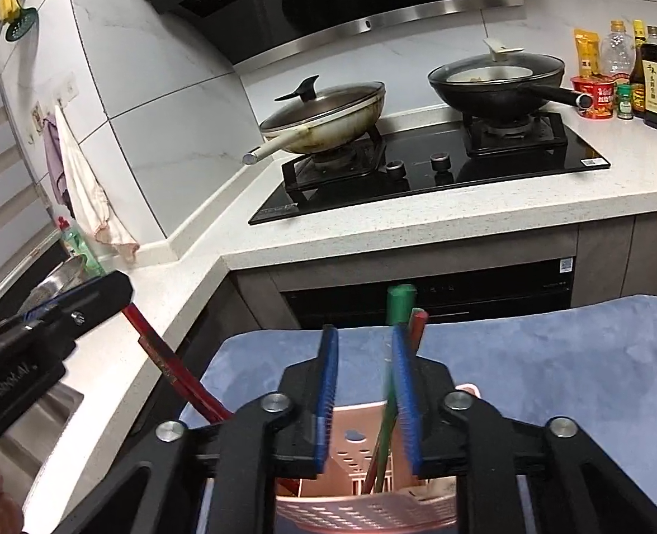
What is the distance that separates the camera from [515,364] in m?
0.34

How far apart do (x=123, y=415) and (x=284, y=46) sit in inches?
38.96

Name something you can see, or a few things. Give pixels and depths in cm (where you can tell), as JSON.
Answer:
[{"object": "red chopsticks", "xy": [166, 361], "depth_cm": 21.7}, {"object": "green chopstick", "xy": [400, 306]}]

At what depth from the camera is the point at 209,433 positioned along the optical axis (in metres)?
0.08

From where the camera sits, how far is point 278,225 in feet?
2.32

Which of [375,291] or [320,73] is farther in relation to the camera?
[320,73]

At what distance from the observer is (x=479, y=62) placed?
70.3 cm

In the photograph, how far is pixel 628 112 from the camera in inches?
23.06

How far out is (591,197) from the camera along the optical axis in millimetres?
425

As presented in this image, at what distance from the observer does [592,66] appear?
0.65m

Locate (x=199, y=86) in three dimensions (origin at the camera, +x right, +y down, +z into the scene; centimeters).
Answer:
(-37.9, -50.0, 83.9)

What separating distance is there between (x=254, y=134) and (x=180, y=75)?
36.8 cm

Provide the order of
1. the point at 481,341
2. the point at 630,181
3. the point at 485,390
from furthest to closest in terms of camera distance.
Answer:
the point at 630,181
the point at 481,341
the point at 485,390

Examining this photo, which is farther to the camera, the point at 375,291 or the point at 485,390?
the point at 375,291

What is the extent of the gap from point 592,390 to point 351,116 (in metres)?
0.66

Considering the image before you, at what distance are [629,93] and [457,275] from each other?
721 mm

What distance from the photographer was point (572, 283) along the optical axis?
1.770ft

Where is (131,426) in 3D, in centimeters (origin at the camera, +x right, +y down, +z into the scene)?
(-31.1, 24.8, 43.3)
